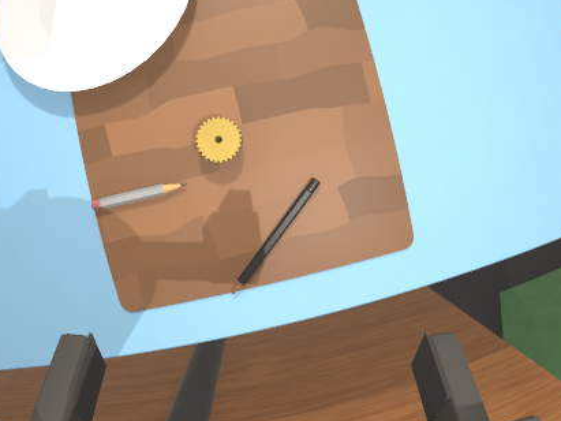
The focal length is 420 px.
The gear at 216,131 from the pencil at 277,234, distance? Answer in a sentence.

The distance of the gear at 216,131 from the pencil at 277,234 is about 10.8 centimetres.

Is the camera more than 30 centimetres away from point 329,250?

Yes

What's the as-the-crow-flies distance from point 309,356 to point 98,41? Answer in a sentence.

In the real scene, point 309,356 and point 98,41 are separated by 87.7 centimetres, point to point.

What's the depth of the pencil at 277,234 in this frame? Answer in a sentence.

Looking through the camera, the pencil at 277,234 is about 38.0 centimetres away.

I'm trying to figure out if point 456,168 or point 309,356 is closer to the camera. Which? Answer in a sentence.

In this photo, of point 456,168 and point 309,356, the one closer to the camera is point 456,168.

Is the camera closer to the gear at 216,131 than to point 299,349?

Yes

Distance of point 98,41 from the lens? Answer in a sentence.

Measured from the camera, point 98,41 is 36.0 centimetres away.

Not the pixel distance, the real one: how far is point 299,349 from point 456,168? Answer in a sentence.

Measured in 3D, the distance from point 299,349 to point 456,168 is 79.5 centimetres.

